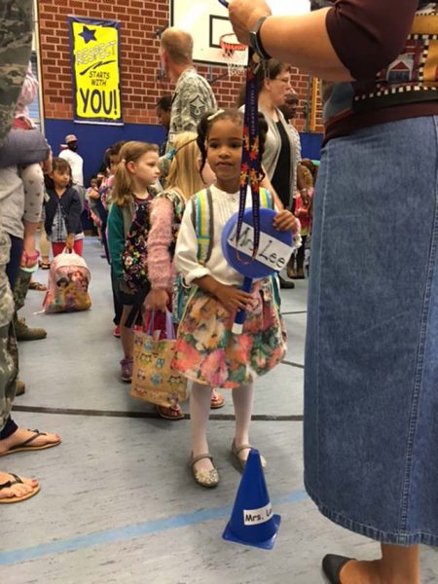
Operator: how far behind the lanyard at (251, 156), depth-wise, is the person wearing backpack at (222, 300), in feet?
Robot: 1.6
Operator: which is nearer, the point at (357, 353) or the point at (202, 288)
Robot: point at (357, 353)
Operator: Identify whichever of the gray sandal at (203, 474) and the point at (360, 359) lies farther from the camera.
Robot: gray sandal at (203, 474)
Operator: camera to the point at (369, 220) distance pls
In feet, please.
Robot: 5.9
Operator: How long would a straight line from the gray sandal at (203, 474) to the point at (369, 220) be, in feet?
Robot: 3.7
